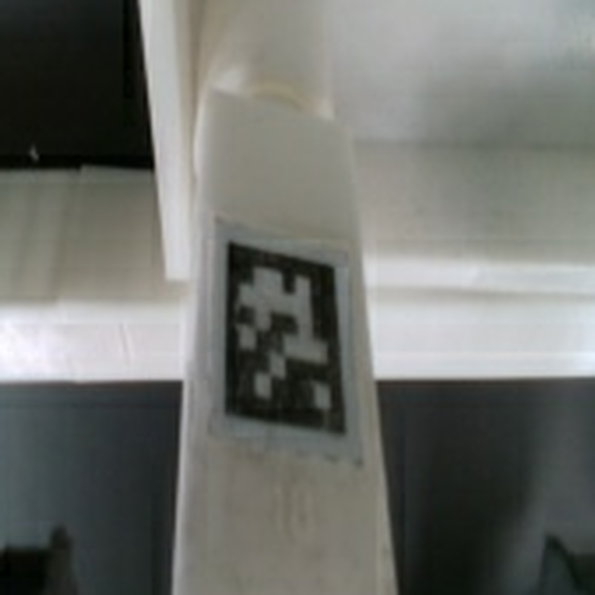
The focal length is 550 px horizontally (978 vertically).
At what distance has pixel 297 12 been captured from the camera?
0.136 m

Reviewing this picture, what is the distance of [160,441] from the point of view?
0.786 feet

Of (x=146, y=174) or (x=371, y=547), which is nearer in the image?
(x=371, y=547)

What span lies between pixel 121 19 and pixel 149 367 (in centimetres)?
5.7

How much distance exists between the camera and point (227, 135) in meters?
0.116

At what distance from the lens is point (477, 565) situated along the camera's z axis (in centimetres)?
30.1

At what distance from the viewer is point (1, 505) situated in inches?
10.21

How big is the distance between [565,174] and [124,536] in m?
0.216

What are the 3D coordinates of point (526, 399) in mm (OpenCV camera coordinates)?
(94, 24, 235)

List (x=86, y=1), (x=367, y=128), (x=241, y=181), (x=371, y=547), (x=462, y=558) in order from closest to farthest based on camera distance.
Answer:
(x=371, y=547), (x=241, y=181), (x=86, y=1), (x=367, y=128), (x=462, y=558)

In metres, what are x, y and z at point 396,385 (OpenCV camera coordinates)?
(0.040, 0.020, 0.228)

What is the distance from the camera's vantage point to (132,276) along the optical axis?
15.7 cm

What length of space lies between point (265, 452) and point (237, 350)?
12mm

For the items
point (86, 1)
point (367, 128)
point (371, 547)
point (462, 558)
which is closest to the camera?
point (371, 547)

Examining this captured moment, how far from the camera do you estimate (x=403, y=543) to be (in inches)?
11.33

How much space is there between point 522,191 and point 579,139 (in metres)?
0.021

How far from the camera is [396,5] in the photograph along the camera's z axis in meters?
0.148

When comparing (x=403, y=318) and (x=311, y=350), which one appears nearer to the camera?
(x=311, y=350)

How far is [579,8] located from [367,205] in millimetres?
61

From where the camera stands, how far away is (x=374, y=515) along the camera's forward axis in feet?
0.292

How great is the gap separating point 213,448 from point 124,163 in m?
0.098

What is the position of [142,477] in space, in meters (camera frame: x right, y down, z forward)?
(-0.071, 0.046, 0.252)

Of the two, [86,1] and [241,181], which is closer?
[241,181]
